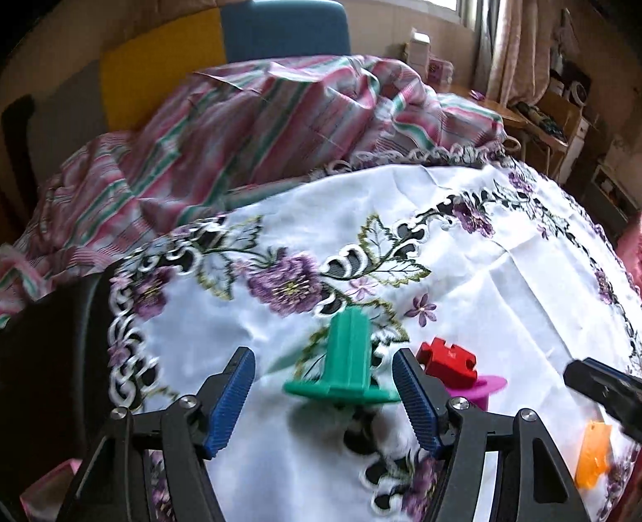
What's the distance to the striped pink sheet @ (241,129) from the camera position?
[a] 22in [b] 15in [c] 10in
-> b
What's the distance to the magenta cup @ (483,387) from the camera position?
[a] 5in [b] 10in
-> a
What's the distance to the embroidered white tablecloth @ (470,249) from the camera position?
[a] 5in [b] 9in [c] 18in [d] 3in
-> b
